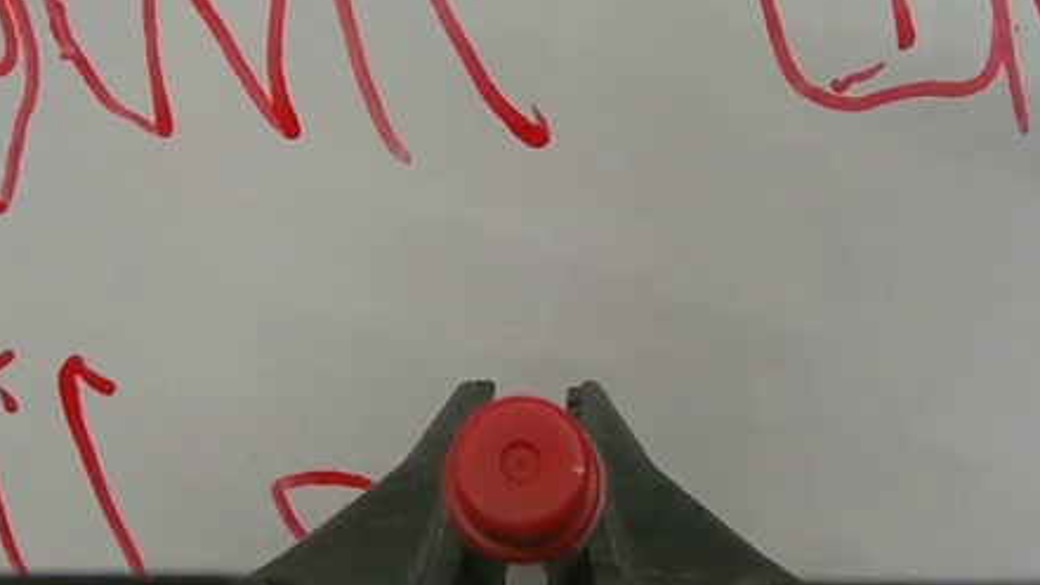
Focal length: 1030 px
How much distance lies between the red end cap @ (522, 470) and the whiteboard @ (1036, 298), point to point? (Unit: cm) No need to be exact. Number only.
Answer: 10
